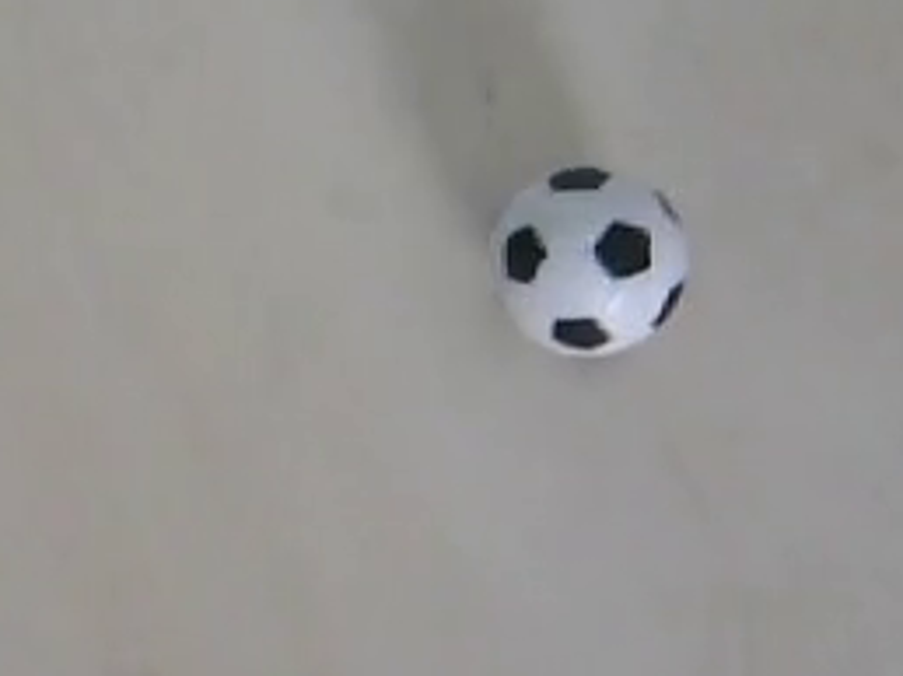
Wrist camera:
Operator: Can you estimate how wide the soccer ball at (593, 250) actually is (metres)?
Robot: 0.034
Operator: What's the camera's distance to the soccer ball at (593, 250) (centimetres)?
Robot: 30.7
